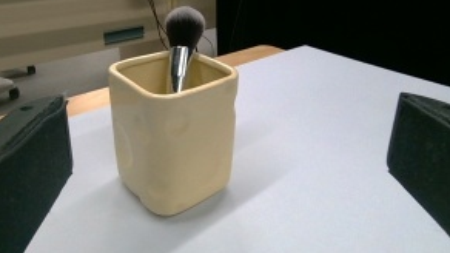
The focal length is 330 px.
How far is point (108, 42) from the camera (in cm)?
156.1
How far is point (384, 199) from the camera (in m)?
0.29
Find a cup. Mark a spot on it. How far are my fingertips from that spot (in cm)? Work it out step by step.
Where the fingertips would meet: pixel (223, 105), depth ≈ 11.2 cm
Cup: pixel (173, 128), depth ≈ 22.4 cm
Forward = object depth - fingertip depth = 22.4 - 11.2 = 11.2 cm
Right of the fingertips ≈ -2.3 cm
Down from the fingertips ≈ 2.2 cm
Straight-line distance = √(forward² + right² + down²) = √(11.2² + (-2.3)² + 2.2²) = 11.6 cm
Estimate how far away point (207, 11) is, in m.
1.81
